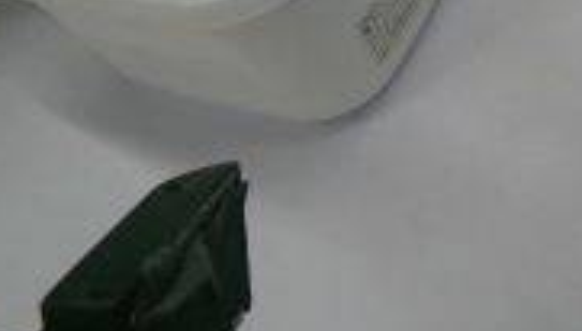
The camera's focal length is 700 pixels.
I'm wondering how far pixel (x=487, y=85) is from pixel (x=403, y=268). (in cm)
Around 5.9 cm, point to point.
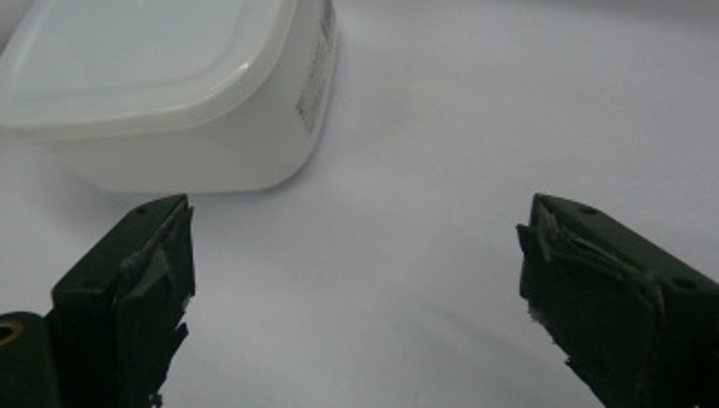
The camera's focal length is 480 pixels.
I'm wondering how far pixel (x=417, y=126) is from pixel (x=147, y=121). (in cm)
Around 10.2 cm, point to point.
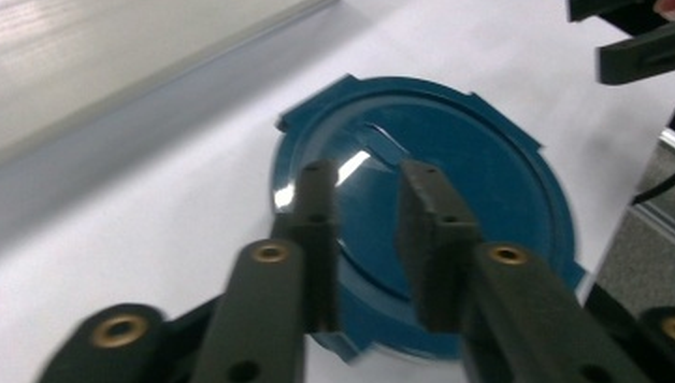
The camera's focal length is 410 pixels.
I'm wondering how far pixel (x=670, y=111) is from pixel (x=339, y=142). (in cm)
Around 37.6 cm, point to point.
